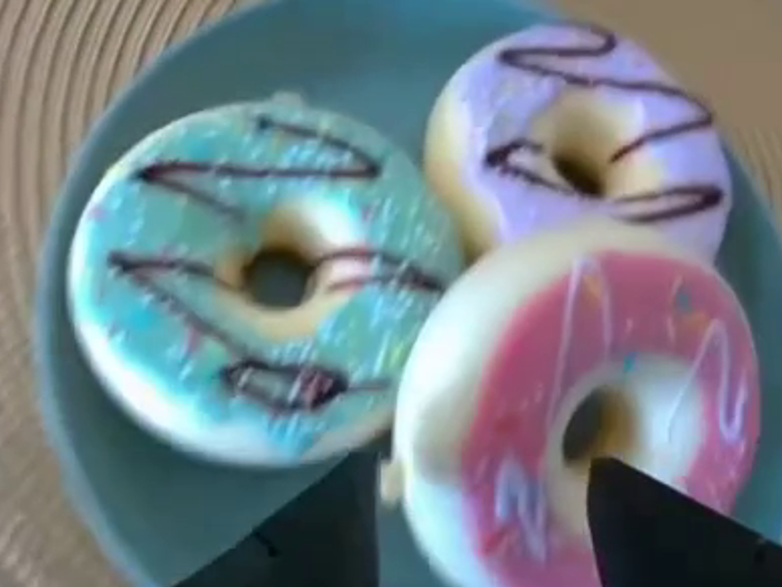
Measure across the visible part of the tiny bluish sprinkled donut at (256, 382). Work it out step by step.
True size ≈ 7.9 cm
Edge pixels: (175, 446), (331, 114)
Apparent size = √((331 − 175)² + (446 − 114)²) = 367 px
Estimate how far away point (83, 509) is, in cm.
12.5
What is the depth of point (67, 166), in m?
0.161
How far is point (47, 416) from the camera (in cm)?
14.0
